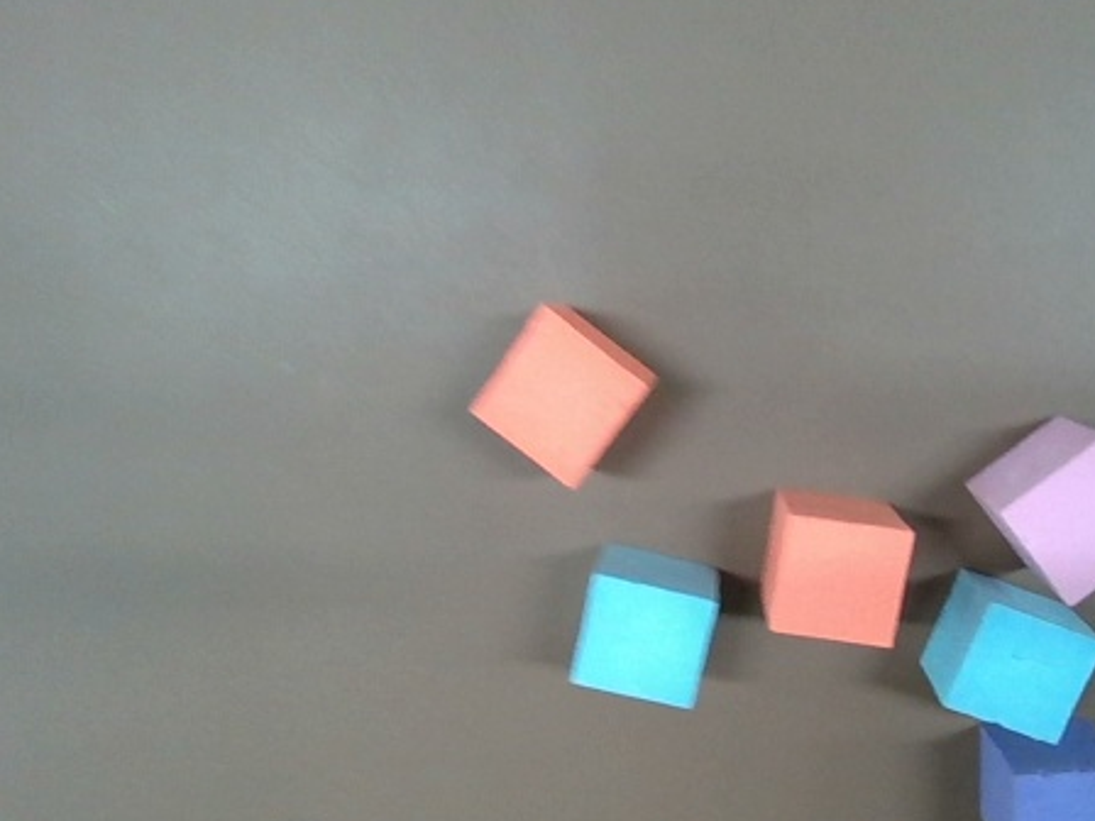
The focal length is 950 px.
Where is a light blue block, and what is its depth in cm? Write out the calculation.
Pixel: (651, 602)
Opposite edges: (584, 610), (710, 642)
Size in pixels = √((710 − 584)² + (642 − 610)²) = 130 px
Real size ≈ 6.3 cm
Depth = focal length × real size ÷ size in pixels = 950 × 6.3 ÷ 130 = 46.0 cm
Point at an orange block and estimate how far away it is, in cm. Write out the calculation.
Pixel: (565, 392)
Opposite edges: (520, 448), (604, 334)
Size in pixels = √((604 − 520)² + (448 − 334)²) = 142 px
Real size ≈ 6.7 cm
Depth = focal length × real size ÷ size in pixels = 950 × 6.7 ÷ 142 = 44.8 cm
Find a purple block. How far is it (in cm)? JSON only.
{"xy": [1064, 497], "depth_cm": 43.8}
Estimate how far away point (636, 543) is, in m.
0.52
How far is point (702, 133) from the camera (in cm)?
46.5
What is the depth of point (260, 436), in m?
0.51
